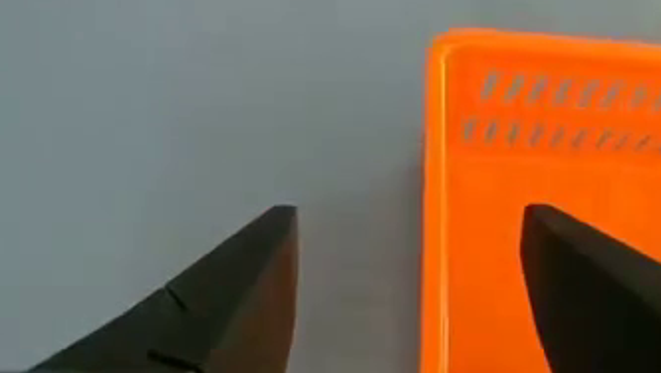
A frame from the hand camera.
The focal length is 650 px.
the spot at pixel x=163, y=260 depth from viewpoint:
0.198 metres
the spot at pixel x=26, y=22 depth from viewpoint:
0.220 metres
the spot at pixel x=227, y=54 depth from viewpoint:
0.219 metres
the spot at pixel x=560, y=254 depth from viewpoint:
0.092 metres
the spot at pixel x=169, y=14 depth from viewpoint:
0.222 metres
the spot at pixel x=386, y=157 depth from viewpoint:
0.210 metres
